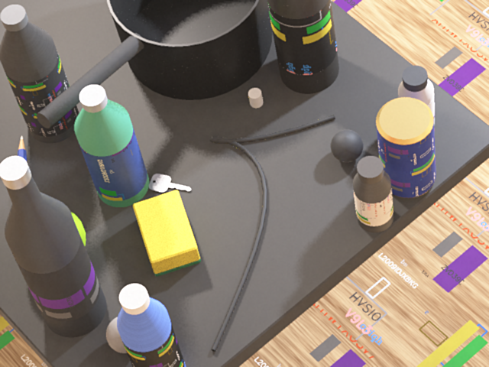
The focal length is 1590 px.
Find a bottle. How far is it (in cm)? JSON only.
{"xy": [51, 254], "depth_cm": 170.7}
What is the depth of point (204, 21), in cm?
208.9
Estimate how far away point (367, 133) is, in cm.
196.4
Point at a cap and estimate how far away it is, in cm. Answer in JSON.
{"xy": [255, 98], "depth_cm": 198.9}
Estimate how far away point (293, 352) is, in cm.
252.1
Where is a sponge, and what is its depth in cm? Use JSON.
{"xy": [166, 233], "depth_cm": 187.9}
